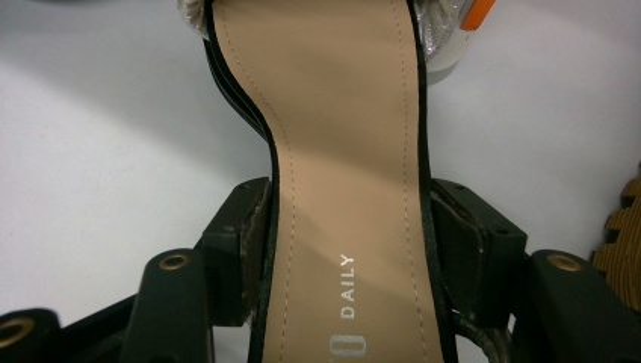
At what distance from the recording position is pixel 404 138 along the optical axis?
9.3 cm

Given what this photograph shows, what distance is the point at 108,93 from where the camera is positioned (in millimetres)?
145

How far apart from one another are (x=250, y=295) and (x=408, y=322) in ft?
0.119

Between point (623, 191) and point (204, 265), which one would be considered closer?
point (204, 265)

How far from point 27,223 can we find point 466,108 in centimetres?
19.2

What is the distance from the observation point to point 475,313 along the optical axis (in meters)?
0.072

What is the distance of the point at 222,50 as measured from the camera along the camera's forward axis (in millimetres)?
102

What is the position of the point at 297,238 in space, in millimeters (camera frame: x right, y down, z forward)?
(-6, 14, 83)

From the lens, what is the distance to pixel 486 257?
0.225 feet

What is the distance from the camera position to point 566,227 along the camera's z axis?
0.138 meters

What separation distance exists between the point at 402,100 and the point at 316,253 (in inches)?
2.00

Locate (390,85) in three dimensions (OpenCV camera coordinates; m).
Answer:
(0.021, -0.029, 0.098)

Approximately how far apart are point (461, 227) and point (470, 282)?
12 millimetres

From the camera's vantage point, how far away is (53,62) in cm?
14.7

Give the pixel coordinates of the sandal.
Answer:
(340,152)

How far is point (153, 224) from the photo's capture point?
0.437ft

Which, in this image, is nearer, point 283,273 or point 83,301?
point 283,273
